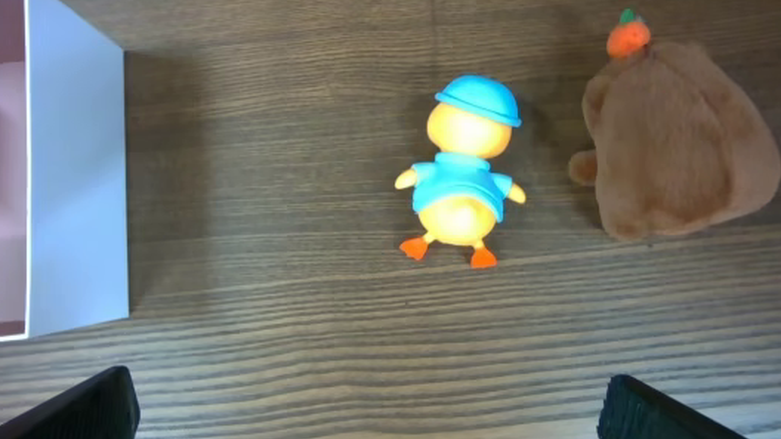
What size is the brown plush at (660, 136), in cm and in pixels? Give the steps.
Physical span ≈ 11.1 cm
Edge pixels: (610, 60), (717, 223)
Span in the image = √((717 − 610)² + (223 − 60)²) = 195 px
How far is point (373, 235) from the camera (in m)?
0.322
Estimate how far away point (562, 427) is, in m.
0.306
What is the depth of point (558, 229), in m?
0.317
